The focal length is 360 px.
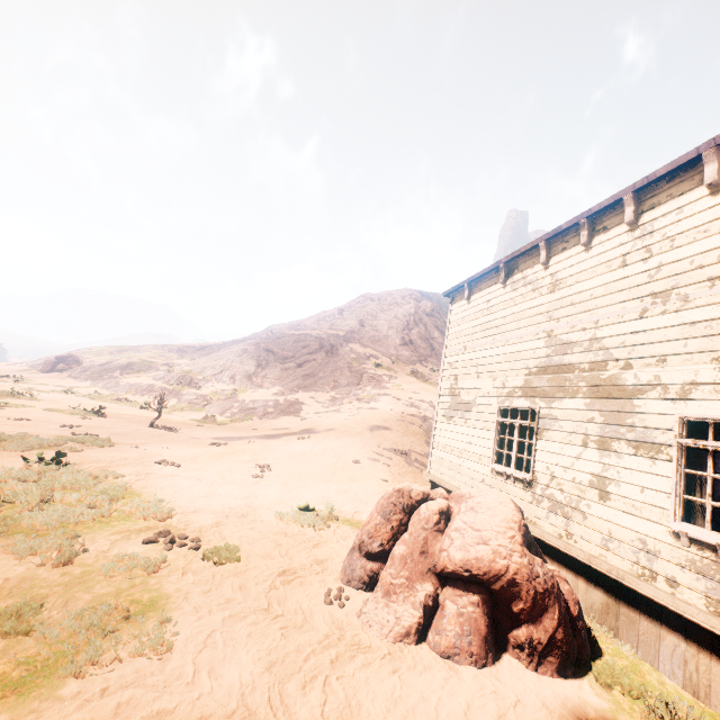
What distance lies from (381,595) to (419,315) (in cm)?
5111

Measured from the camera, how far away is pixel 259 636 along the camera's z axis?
13.6 feet

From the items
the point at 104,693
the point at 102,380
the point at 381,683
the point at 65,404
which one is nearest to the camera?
the point at 104,693

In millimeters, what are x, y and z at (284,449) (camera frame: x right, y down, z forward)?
(-3372, 3971, 15984)

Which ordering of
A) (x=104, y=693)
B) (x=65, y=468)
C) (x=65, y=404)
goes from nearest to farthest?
(x=104, y=693) < (x=65, y=468) < (x=65, y=404)

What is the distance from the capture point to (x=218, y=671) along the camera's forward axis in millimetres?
3561

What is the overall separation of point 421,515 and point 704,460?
382cm

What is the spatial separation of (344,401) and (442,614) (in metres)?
23.1

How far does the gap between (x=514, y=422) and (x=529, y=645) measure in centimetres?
450

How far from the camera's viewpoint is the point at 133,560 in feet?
16.6

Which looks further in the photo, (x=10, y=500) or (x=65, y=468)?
(x=65, y=468)

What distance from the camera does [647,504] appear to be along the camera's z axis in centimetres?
512

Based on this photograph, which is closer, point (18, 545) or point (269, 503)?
point (18, 545)

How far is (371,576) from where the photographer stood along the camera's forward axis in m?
5.59

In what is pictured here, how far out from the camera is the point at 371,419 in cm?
2231

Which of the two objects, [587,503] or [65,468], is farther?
[65,468]

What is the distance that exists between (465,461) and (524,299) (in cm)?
449

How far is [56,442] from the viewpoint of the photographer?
11.3m

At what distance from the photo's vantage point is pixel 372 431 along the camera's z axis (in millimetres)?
20016

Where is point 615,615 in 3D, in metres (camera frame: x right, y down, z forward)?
(3.80, 3.80, 5.35)

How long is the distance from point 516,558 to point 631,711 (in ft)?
5.62

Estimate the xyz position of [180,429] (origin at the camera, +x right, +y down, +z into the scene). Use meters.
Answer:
(-9.51, 3.67, 19.08)

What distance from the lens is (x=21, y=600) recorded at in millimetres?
4082
